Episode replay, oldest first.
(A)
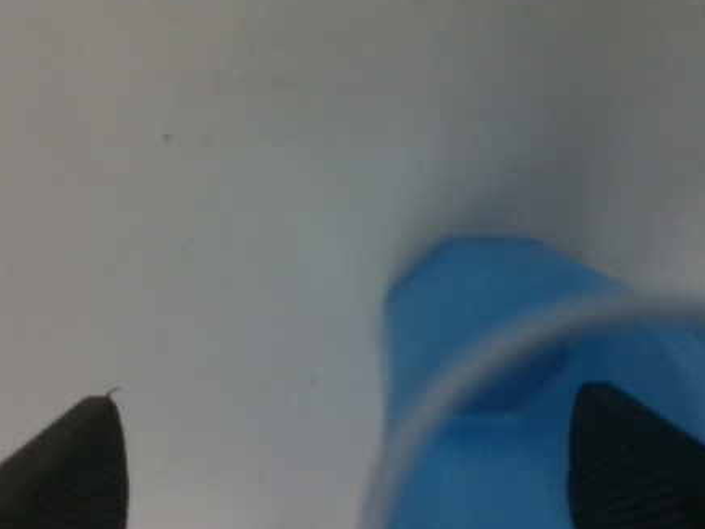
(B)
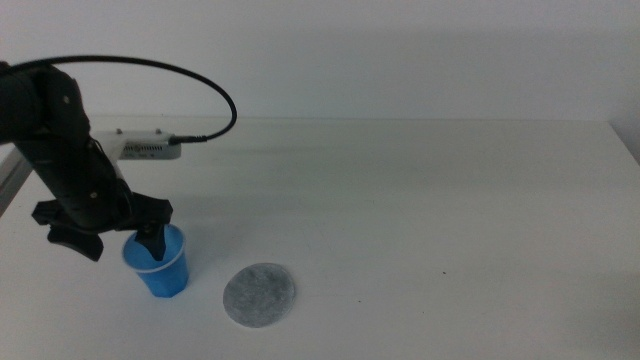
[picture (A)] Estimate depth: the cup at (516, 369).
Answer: Approx. 18.1 cm
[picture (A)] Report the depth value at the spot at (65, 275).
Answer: Approx. 16.4 cm
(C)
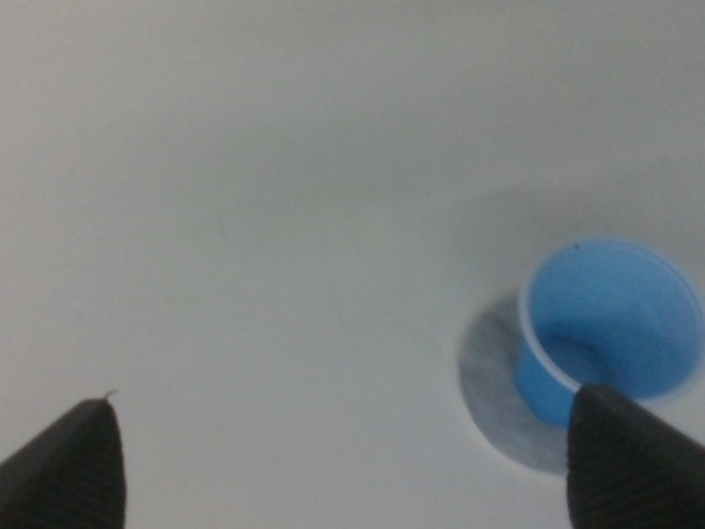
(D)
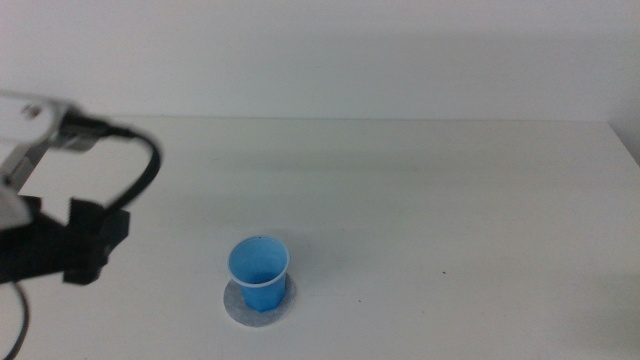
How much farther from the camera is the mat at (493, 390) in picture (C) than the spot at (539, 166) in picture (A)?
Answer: 18.3 cm
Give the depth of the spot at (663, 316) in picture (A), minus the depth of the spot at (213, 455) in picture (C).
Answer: -16.0 cm
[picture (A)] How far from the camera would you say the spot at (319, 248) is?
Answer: Approx. 16.7 cm
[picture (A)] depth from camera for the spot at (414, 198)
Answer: Approx. 16.5 cm
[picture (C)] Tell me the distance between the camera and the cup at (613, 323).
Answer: Approx. 32.9 cm
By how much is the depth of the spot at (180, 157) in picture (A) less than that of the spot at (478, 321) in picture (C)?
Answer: 20.7 cm
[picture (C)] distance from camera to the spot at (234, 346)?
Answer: Approx. 36.3 cm
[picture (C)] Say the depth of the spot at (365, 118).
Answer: Approx. 43.2 cm
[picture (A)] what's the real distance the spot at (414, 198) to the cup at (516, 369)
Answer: Approx. 5.1 cm
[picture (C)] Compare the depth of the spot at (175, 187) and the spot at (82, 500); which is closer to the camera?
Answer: The spot at (82, 500)
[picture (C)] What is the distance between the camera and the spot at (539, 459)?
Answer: Approx. 33.3 cm
